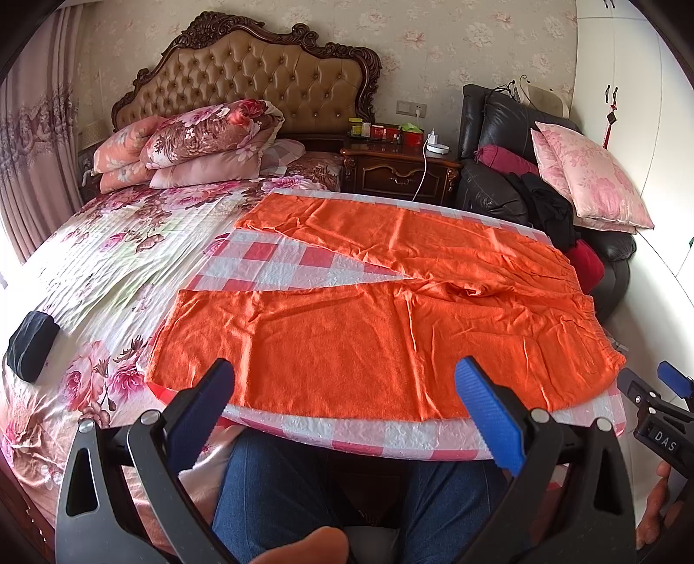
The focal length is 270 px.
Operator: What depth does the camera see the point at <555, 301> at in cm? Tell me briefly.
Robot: Somewhere near 38.8 cm.
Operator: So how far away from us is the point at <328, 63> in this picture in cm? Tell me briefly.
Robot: The point at <328, 63> sits about 110.0 cm away.
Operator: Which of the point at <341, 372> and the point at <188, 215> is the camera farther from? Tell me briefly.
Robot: The point at <188, 215>, it's more distant.
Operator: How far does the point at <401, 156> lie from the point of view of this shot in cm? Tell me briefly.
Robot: Roughly 111.0 cm.
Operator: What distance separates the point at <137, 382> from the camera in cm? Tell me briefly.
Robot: About 38.7 cm from the camera.
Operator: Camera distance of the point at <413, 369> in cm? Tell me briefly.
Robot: Roughly 32.0 cm from the viewpoint.
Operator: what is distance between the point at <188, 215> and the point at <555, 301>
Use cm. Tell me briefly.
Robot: About 116.0 cm, straight-line.
